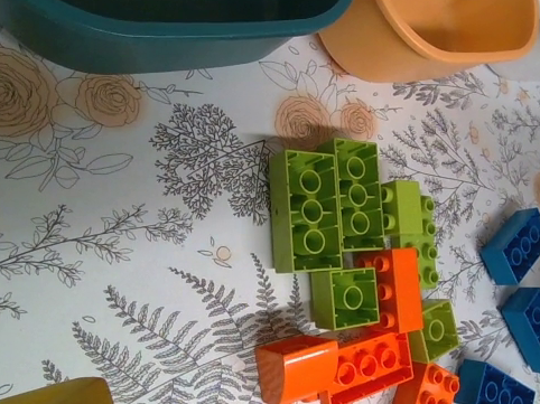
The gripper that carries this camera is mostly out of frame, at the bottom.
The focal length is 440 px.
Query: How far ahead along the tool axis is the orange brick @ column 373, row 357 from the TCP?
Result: 12.9 centimeters
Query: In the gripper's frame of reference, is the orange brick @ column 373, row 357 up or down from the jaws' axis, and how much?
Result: down by 10.4 centimeters
